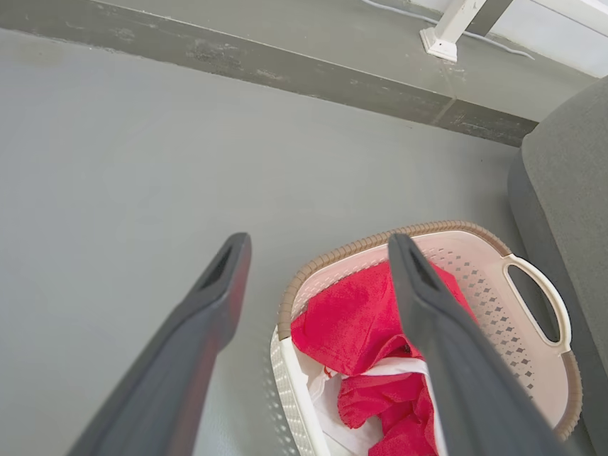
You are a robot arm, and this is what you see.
Is the spot at pixel [1, 124] or is the spot at pixel [411, 182] the farther one from the camera? Reply in plain English. Answer: It would be the spot at pixel [411, 182].
Is the spot at pixel [602, 225] farther from the camera than the spot at pixel [325, 167]? Answer yes or no. Answer: No.
If I'm looking through this camera, how far away is the spot at pixel [266, 32]? Reply in plain English. Answer: Estimated at 0.540 m.
If I'm looking through this camera, how far away is the spot at pixel [119, 66]? Reply in plain English. Answer: Roughly 0.512 m from the viewpoint.
What's the distance to the spot at pixel [3, 6] from the camera position? Reply in plain English. Answer: Maybe 0.452 m.
Quick check: how far is the spot at pixel [119, 66] from the spot at pixel [266, 32]? Reply in plain English. Answer: About 0.228 m.
Work out how far the spot at pixel [602, 225] is from the spot at pixel [411, 182]. Reply in plain English. Answer: It comes to 0.266 m.
